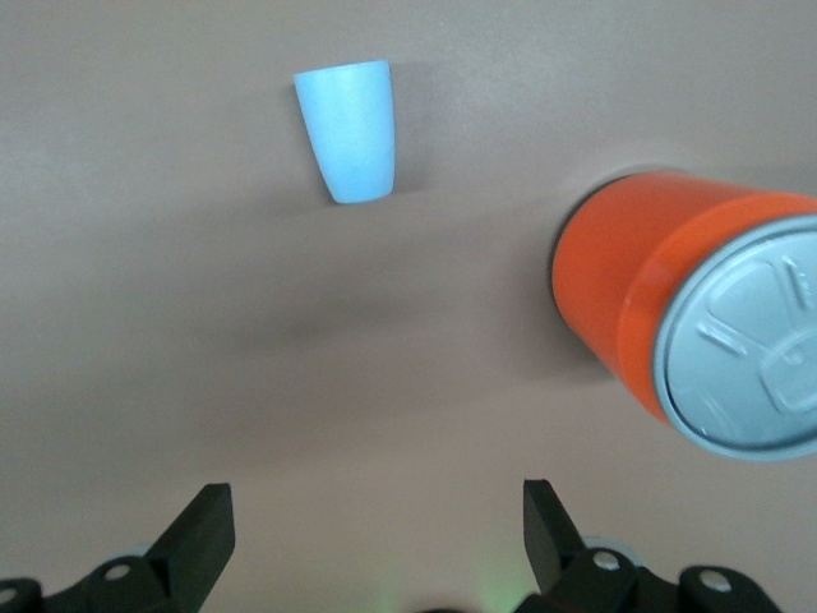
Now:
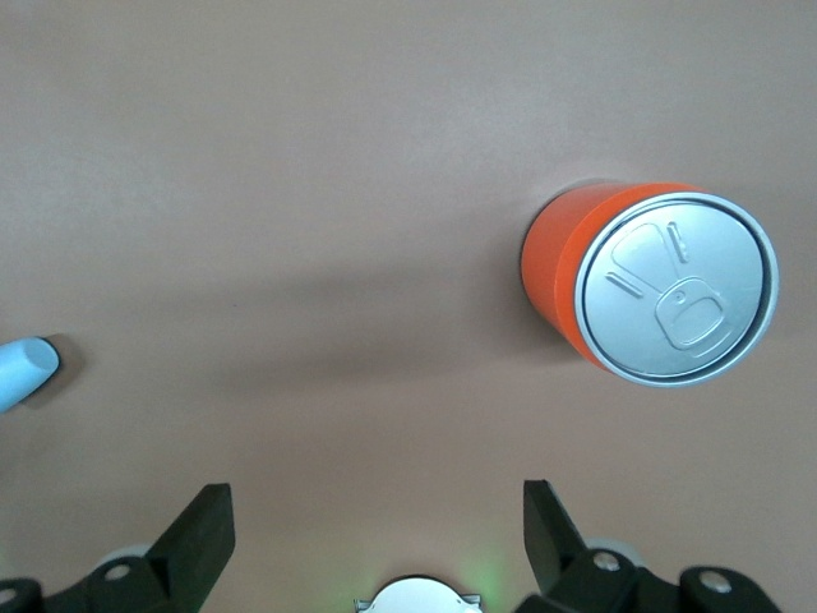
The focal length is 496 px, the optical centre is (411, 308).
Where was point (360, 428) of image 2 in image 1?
[362, 465]
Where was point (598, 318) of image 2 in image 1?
[683, 383]
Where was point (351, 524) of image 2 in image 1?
[357, 562]
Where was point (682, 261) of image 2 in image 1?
[802, 306]
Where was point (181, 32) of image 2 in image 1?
out of view
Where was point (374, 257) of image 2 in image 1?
[369, 271]
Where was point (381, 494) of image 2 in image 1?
[389, 531]
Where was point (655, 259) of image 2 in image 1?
[765, 307]
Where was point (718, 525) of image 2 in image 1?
[761, 539]
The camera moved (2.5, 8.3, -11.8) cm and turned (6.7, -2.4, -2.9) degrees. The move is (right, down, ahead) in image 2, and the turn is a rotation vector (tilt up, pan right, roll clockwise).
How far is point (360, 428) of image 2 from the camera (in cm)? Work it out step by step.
Match in image 1: (362, 465)
Lens distortion: small
Corrected for the turn = (362, 465) rotated by (-6.7, 2.4, 2.9) degrees = (371, 529)
Disparity in y = 529 - 428 = 101 px
Pixels from centre = 529 - 308 = 221 px
Depth = (focal length · move down - pixels from centre · move ahead) / disparity = (496 · 8.3 - 221 · (-11.8)) / 101 = (4116.8 - (-2607.8)) / 101 = 6724.6 / 101 = 66.6 cm
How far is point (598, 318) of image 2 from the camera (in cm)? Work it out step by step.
Match in image 1: (683, 383)
Lens distortion: small
Corrected for the turn = (683, 383) rotated by (-6.7, 2.4, 2.9) degrees = (713, 461)
Disparity in y = 461 - 318 = 143 px
Pixels from centre = 461 - 308 = 153 px
Depth = (focal length · move down - pixels from centre · move ahead) / disparity = (496 · 8.3 - 153 · (-11.8)) / 143 = (4116.8 - (-1805.4)) / 143 = 5922.2 / 143 = 41.4 cm
